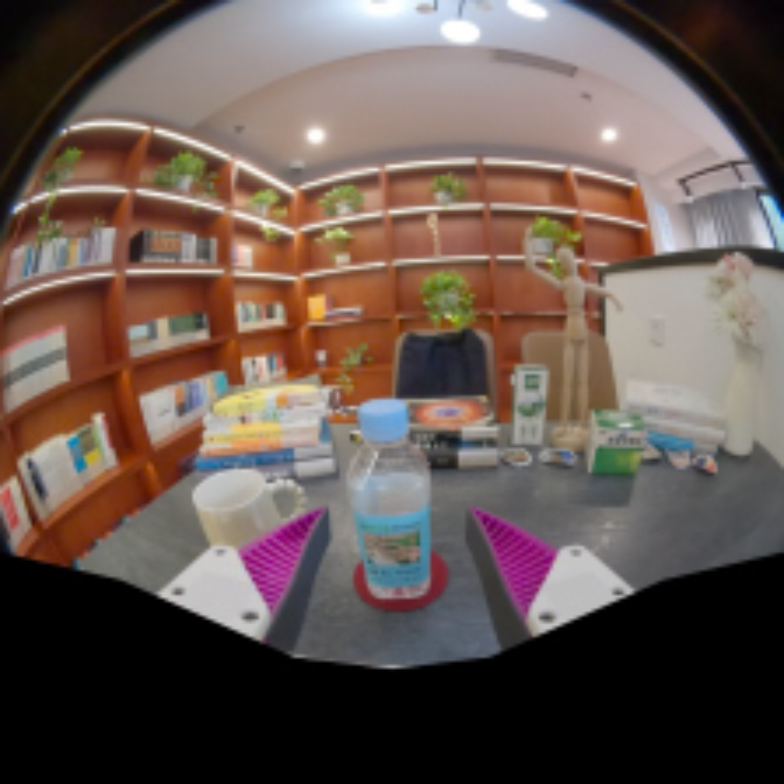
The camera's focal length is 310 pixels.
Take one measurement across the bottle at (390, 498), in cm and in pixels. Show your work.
True size ≈ 5.0 cm
Endpoints: (351, 498), (428, 498)
Size in pixels = 428 − 351 = 77 px
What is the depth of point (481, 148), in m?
1.798
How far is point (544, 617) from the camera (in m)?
0.055
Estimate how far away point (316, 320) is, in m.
2.464
